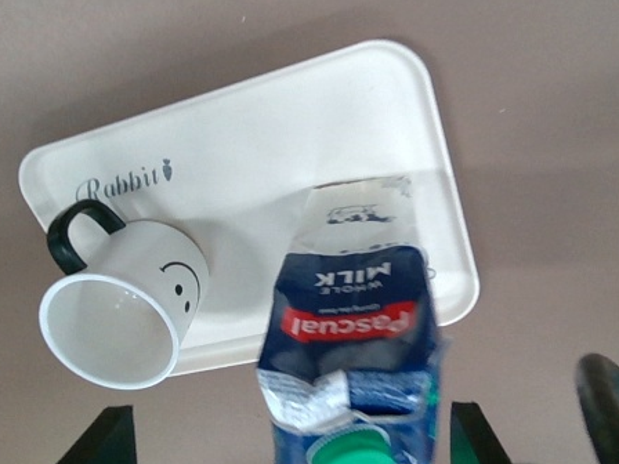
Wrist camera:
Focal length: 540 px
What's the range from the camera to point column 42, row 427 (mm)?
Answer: 548mm
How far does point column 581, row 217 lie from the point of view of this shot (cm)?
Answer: 36.5cm
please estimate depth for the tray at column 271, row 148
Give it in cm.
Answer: 36.6cm
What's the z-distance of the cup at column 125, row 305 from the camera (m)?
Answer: 0.409m
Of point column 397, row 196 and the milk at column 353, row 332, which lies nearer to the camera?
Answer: the milk at column 353, row 332
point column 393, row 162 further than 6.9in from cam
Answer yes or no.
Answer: yes
